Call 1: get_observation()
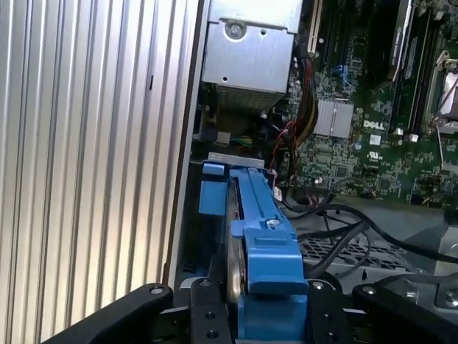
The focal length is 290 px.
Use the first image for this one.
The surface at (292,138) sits 30.0 cm from the camera.
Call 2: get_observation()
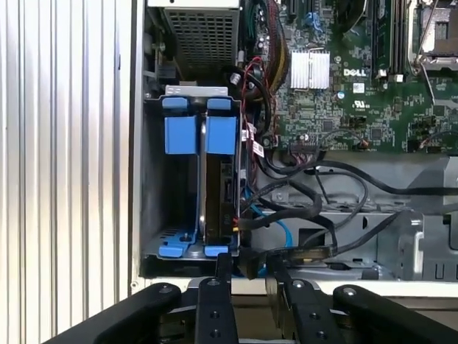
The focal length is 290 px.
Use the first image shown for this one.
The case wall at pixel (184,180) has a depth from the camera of 21.7 cm.
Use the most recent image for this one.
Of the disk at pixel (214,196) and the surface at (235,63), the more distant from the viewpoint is the surface at (235,63).
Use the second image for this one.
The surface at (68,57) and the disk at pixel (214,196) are 28.3 cm apart.
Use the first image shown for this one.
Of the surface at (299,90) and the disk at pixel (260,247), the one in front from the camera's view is the disk at pixel (260,247).
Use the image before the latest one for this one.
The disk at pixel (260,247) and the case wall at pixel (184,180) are 12.2 cm apart.
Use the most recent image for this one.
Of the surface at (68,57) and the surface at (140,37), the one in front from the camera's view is the surface at (140,37).
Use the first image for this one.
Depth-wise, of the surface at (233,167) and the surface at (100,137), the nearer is the surface at (233,167).
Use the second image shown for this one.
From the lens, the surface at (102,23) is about 36.1 cm away.
